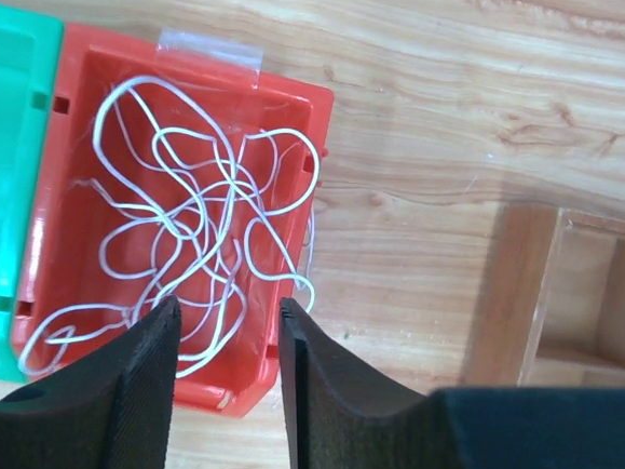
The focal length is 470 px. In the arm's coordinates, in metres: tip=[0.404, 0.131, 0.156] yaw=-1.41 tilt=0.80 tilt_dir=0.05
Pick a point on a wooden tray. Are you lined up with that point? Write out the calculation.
Wooden tray: pixel (595, 305)
Spot straight below the gripper: (216, 265)
Gap right in the picture ≈ 0.260 m
Gap up in the picture ≈ -0.031 m
Picture right, in the arm's axes = (cos(yaw), sin(yaw)) = (cos(-1.41), sin(-1.41)) = (0.160, -0.987)
Picture up, in the arm's axes = (-sin(yaw), cos(yaw)) = (0.987, 0.160)
Move = gap right · picture right + gap up · picture up = 0.260 · (0.160, -0.987) + (-0.031) · (0.987, 0.160) = (0.011, -0.262) m
New position = tip + move = (0.404, 0.131) + (0.011, -0.262) = (0.415, -0.131) m
Distance to move = √(0.011² + (-0.262)²) = 0.262 m
Lined up (within 0.02 m)? 0.262 ≥ 0.02, so no
